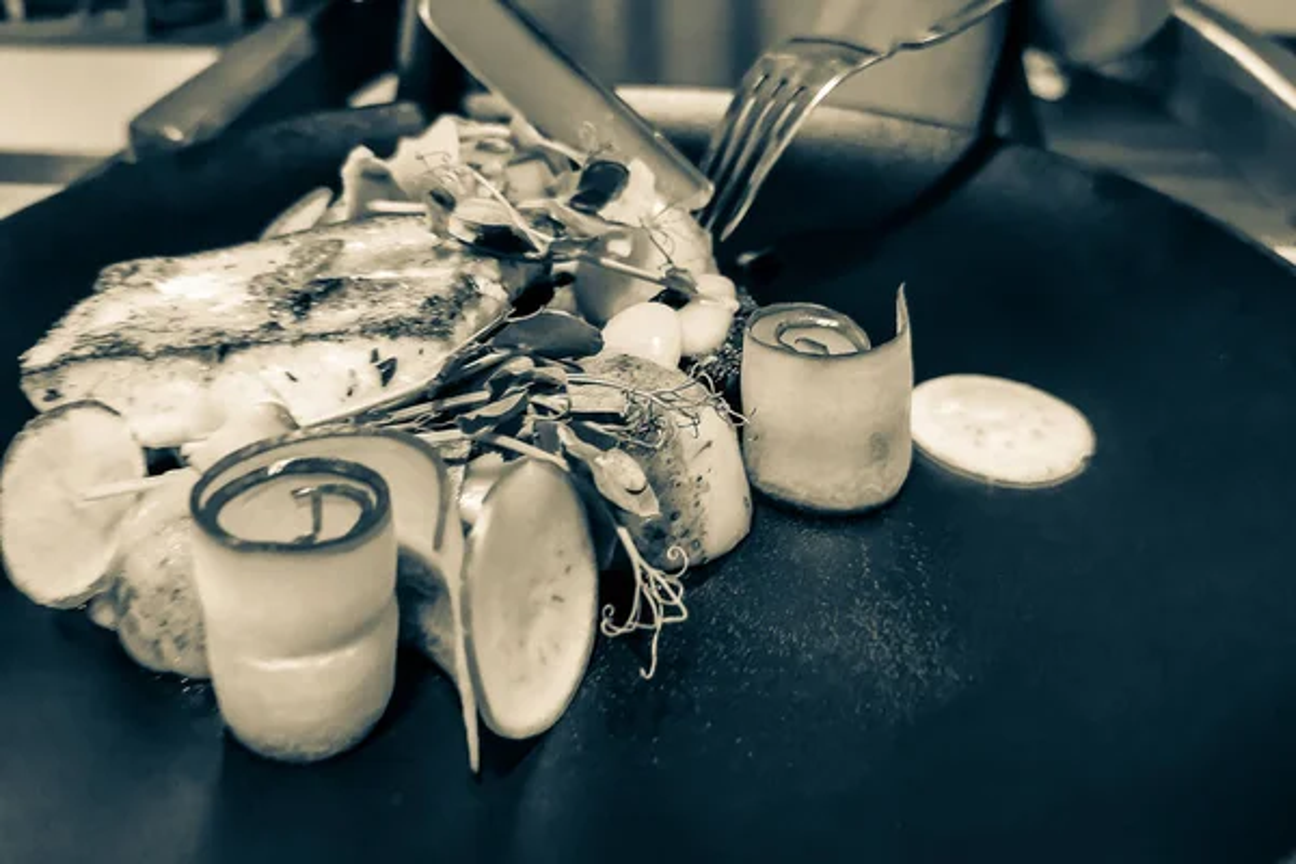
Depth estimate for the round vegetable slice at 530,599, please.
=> 0.251 m
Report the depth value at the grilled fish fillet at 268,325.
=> 0.293 m
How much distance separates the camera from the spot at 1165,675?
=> 0.256 m
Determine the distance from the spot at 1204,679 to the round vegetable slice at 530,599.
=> 0.104 m
